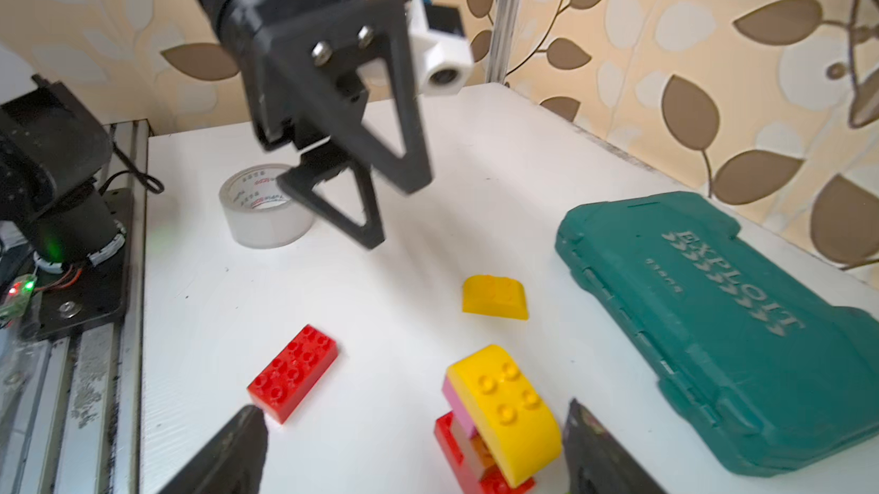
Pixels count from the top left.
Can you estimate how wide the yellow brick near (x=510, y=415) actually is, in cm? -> 3.7
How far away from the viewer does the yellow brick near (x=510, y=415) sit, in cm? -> 18.3
